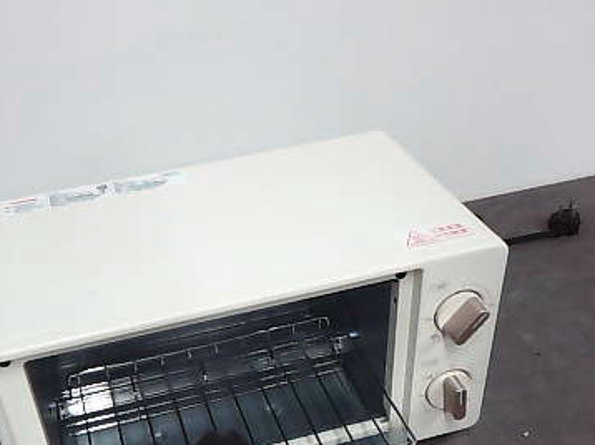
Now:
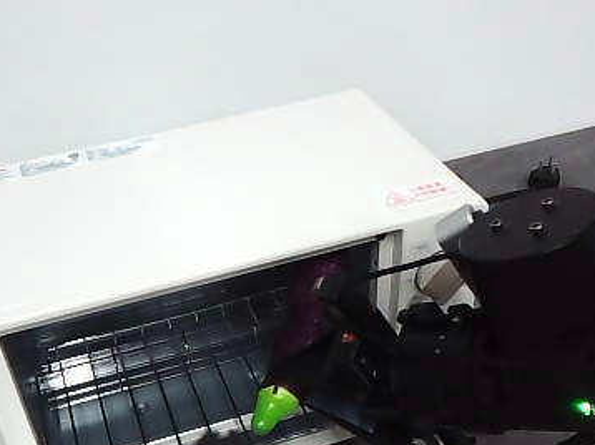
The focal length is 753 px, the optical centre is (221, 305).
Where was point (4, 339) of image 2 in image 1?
[28, 365]
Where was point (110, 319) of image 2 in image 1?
[131, 348]
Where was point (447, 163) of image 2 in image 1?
[469, 204]
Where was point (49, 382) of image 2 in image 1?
[69, 408]
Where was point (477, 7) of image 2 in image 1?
[500, 52]
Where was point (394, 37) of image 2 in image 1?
[418, 79]
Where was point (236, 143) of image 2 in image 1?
[260, 180]
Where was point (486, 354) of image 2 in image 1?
moved
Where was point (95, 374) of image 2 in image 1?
[114, 401]
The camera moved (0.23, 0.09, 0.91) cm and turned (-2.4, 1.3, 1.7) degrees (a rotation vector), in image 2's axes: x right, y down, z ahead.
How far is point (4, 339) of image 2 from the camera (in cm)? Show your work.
Match in image 1: (28, 365)
Lens distortion: small
Without the rotation = (28, 365) rotated by (2.4, -1.3, -1.7) degrees = (12, 340)
Shift in x = 12 - 4 = 8 px, too small to triangulate
Depth by eye ≈ 47.1 cm
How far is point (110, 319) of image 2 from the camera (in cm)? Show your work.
Match in image 1: (131, 348)
Lens distortion: small
Without the rotation = (131, 348) rotated by (2.4, -1.3, -1.7) degrees = (115, 319)
Shift in x = 115 - 110 = 5 px, too small to triangulate
Depth by eye ≈ 68.3 cm
